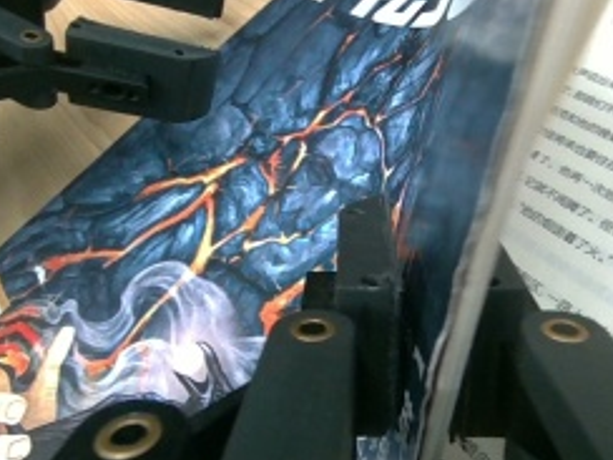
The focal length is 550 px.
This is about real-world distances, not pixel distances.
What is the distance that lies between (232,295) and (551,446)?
98 mm

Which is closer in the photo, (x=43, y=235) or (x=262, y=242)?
(x=262, y=242)

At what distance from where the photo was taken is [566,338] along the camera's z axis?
0.067m

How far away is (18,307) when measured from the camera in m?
0.179

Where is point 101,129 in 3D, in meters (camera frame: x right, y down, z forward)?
(-0.080, -0.040, 0.223)

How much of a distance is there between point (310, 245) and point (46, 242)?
99 mm

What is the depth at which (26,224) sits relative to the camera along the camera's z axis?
0.201m

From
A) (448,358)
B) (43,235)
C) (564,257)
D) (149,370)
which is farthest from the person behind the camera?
(43,235)

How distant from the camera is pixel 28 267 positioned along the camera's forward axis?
18.7 cm

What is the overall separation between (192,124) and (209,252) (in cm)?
5.4

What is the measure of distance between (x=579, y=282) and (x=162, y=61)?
121 millimetres

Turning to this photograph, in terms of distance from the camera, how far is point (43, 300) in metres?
0.176

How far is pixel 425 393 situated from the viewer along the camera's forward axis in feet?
0.244

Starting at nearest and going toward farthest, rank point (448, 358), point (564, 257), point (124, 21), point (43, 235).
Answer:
point (448, 358), point (564, 257), point (43, 235), point (124, 21)

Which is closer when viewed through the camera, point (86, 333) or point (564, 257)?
point (564, 257)

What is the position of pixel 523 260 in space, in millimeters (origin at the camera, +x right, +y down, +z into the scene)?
(51, 7, 124)

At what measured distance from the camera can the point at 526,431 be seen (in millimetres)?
67

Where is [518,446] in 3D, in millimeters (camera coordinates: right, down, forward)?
(27, 28, 68)

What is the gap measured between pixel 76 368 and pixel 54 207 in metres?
0.067

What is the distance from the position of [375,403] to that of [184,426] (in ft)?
0.096

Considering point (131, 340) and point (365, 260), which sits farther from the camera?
point (131, 340)

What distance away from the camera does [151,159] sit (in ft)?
0.617

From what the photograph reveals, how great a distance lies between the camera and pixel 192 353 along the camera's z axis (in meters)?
0.142
